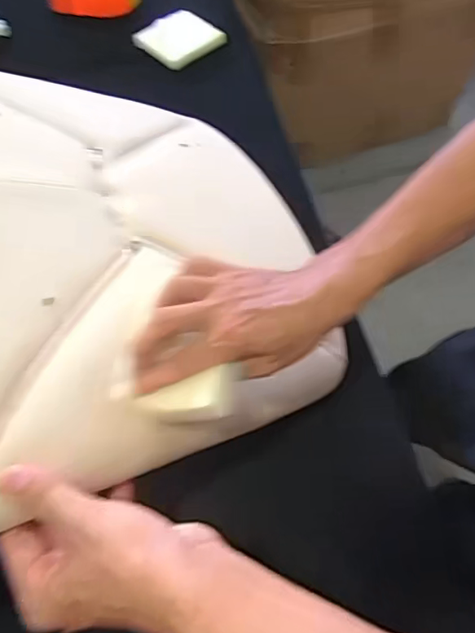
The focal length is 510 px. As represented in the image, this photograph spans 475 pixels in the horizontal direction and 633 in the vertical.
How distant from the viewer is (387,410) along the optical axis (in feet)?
2.728

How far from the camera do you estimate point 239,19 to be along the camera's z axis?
1.037m

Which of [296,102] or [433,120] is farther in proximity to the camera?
[433,120]

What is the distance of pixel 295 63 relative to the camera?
1.174m

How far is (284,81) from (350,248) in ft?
3.190

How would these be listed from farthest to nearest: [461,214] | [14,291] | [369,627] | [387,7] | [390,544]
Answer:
1. [387,7]
2. [390,544]
3. [14,291]
4. [461,214]
5. [369,627]

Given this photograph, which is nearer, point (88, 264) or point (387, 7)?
point (88, 264)

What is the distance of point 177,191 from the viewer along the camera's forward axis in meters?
0.589

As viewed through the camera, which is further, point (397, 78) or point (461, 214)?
point (397, 78)

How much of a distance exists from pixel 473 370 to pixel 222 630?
46.0 centimetres

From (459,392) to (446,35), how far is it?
1.068 metres

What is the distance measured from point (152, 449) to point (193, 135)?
0.425 meters

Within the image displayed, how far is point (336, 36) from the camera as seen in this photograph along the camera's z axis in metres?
1.105

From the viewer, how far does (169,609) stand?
1.097 feet

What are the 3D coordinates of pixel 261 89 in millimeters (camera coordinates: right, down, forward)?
(59, -596, 1244)

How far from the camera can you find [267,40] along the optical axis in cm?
109.6

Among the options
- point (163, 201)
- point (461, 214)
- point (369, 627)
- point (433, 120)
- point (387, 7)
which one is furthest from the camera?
point (433, 120)

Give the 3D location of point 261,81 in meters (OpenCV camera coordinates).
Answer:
(0.057, -0.607, 1.218)

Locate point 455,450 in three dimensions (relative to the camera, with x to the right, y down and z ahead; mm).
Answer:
(267, 152, 642)

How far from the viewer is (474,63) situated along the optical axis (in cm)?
134.0

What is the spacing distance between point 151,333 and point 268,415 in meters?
0.169

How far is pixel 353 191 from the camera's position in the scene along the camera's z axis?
1.585m

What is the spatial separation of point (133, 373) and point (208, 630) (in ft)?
0.562
